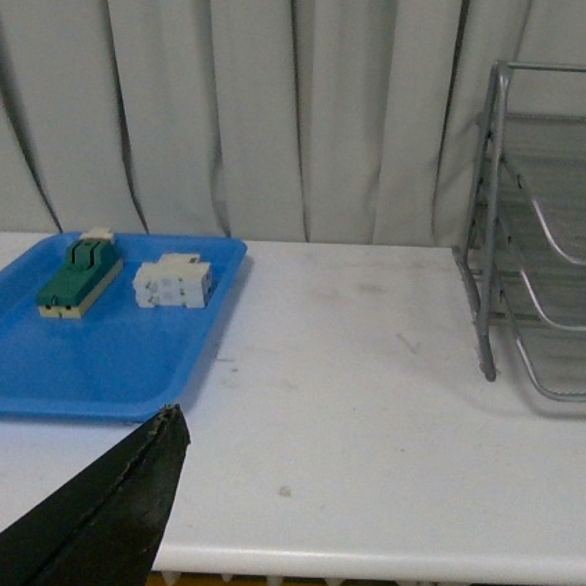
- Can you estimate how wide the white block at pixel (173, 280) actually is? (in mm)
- 83 mm.
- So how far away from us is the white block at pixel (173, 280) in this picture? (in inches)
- 23.2 in.
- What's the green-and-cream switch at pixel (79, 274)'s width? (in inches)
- 2.1 in.
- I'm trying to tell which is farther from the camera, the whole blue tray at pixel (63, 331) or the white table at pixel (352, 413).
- The whole blue tray.
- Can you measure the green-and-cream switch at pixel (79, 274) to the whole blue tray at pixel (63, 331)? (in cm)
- 7.0 cm.
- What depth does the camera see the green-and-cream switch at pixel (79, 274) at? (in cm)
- 60.5 cm.
